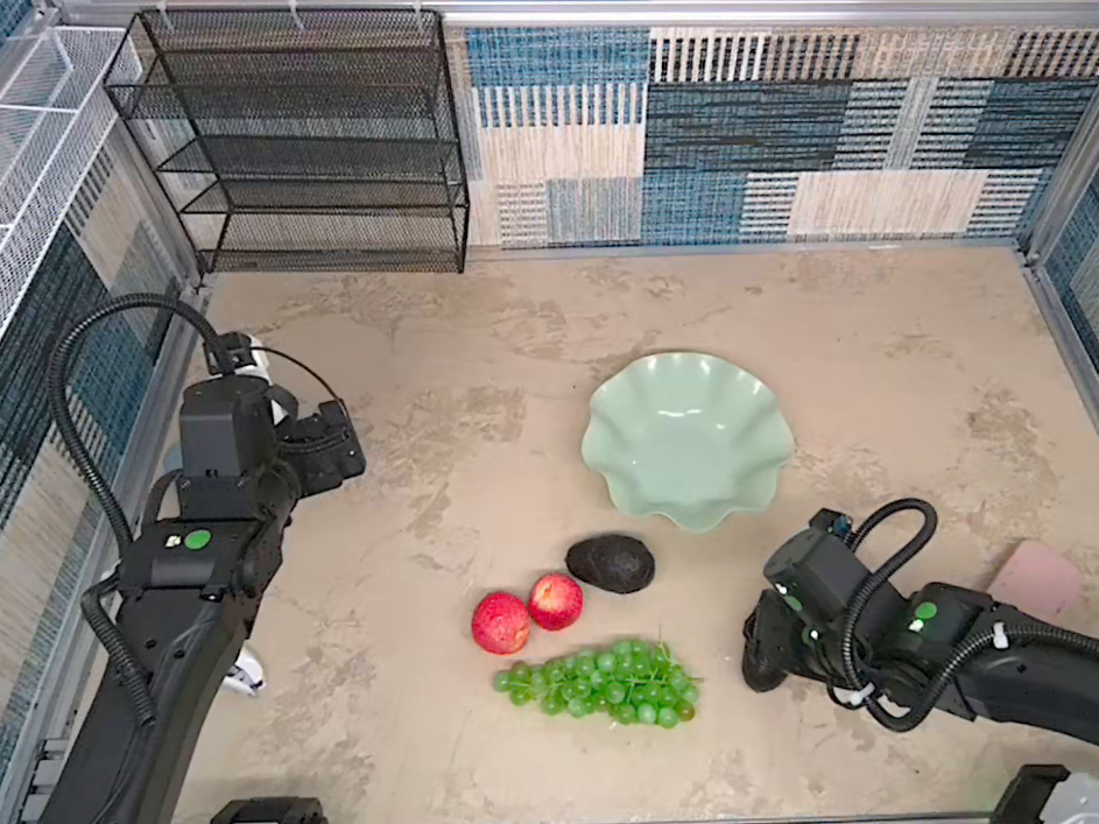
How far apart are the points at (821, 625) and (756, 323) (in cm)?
54.4
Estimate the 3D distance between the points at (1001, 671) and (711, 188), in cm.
77.1
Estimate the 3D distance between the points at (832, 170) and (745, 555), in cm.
53.9
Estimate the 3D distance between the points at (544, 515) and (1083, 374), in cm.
73.1
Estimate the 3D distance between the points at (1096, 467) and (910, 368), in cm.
23.1
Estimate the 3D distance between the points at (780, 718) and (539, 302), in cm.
58.7
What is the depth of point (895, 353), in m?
1.122
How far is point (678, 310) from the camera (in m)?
1.175
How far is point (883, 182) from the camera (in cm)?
120.2
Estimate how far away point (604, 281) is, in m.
1.201
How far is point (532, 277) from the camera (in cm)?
122.2
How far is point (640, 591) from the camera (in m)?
0.903
